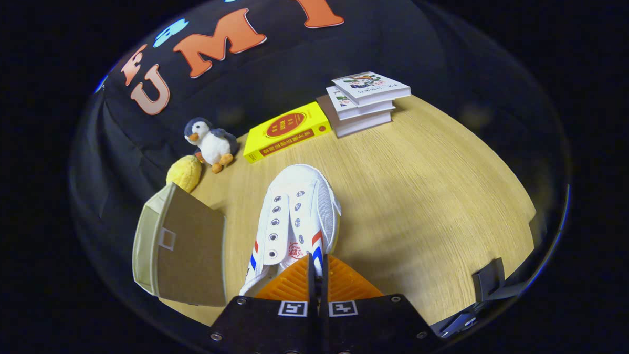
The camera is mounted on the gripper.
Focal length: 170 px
1. So how far away from us is the penguin toy in this picture? Answer "unknown" if you can't see it.
491 mm.
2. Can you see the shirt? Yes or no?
No.
3. Point (360, 95) — depth?
355 mm.
4. Locate a wooden table with one point. Answer "unknown" if you can't see it.
(422, 199)
5. Could you estimate how far the white shoe is from the camera? Answer "unknown" if you can't see it.
160 mm.
6. Say the depth of point (248, 206).
370 mm.
7. how far away is the yellow book from the camera in this shot
Answer "unknown" if you can't see it.
467 mm.
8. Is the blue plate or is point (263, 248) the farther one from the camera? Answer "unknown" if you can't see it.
unknown
